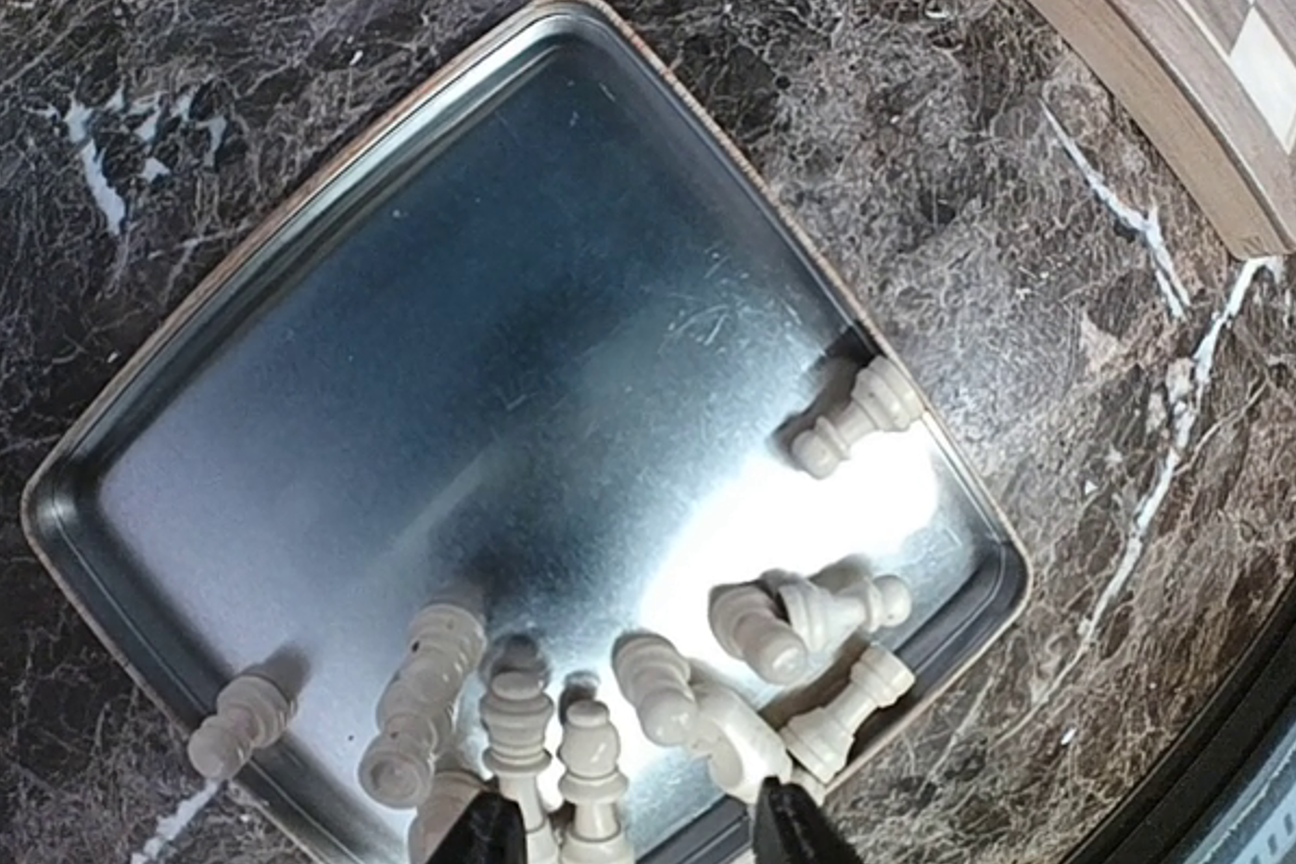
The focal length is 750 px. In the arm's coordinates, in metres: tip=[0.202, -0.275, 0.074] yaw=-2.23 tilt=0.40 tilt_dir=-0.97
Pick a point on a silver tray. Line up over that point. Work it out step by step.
Silver tray: at (519, 352)
Going straight down, the gripper lands at: (603, 669)
Error right in the image: about -0.014 m
Error up in the image: about 0.067 m
Image right, in the arm's axes = (cos(yaw), sin(yaw)) = (cos(-2.23), sin(-2.23)) = (-0.612, -0.790)
Image up, in the arm's axes = (-sin(yaw), cos(yaw)) = (0.790, -0.612)
Move = error right * image right + error up * image up = -0.014 * (-0.612, -0.790) + 0.067 * (0.790, -0.612) = (0.061, -0.030) m
Goal = tip + move = (0.202, -0.275) + (0.061, -0.030) = (0.263, -0.305) m
Distance to move = sqrt(0.061^2 + (-0.030)^2) = 0.068 m
Lined up before moving (within 0.02 m)? 0.068 >= 0.02, so no
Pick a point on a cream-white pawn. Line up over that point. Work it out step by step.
Cream-white pawn: at (886, 402)
Going straight down, the gripper lands at: (603, 669)
Error right in the image: about 0.056 m
Error up in the image: about 0.056 m
Image right, in the arm's axes = (cos(yaw), sin(yaw)) = (cos(-2.23), sin(-2.23)) = (-0.612, -0.790)
Image up, in the arm's axes = (-sin(yaw), cos(yaw)) = (0.790, -0.612)
Move = error right * image right + error up * image up = 0.056 * (-0.612, -0.790) + 0.056 * (0.790, -0.612) = (0.010, -0.079) m
Goal = tip + move = (0.202, -0.275) + (0.010, -0.079) = (0.212, -0.354) m
Distance to move = sqrt(0.010^2 + (-0.079)^2) = 0.080 m
Lined up before moving (within 0.02 m)? 0.080 >= 0.02, so no
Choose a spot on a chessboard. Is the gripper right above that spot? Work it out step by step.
Chessboard: at (1199, 5)
Going straight down, the gripper lands at: (603, 669)
Error right in the image: about 0.162 m
Error up in the image: about 0.163 m
Image right, in the arm's axes = (cos(yaw), sin(yaw)) = (cos(-2.23), sin(-2.23)) = (-0.612, -0.790)
Image up, in the arm's axes = (-sin(yaw), cos(yaw)) = (0.790, -0.612)
Move = error right * image right + error up * image up = 0.162 * (-0.612, -0.790) + 0.163 * (0.790, -0.612) = (0.030, -0.228) m
Goal = tip + move = (0.202, -0.275) + (0.030, -0.228) = (0.232, -0.503) m
Distance to move = sqrt(0.030^2 + (-0.228)^2) = 0.230 m
Lined up (within 0.02 m)? 0.230 >= 0.02, so no
